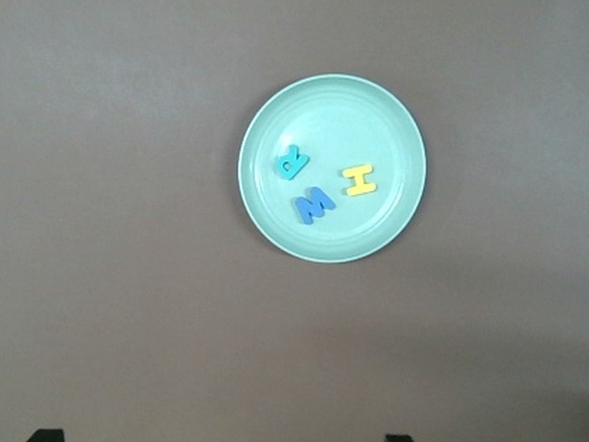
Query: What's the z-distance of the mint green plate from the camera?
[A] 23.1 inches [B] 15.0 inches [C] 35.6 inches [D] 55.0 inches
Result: A
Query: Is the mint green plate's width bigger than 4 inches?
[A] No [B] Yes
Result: B
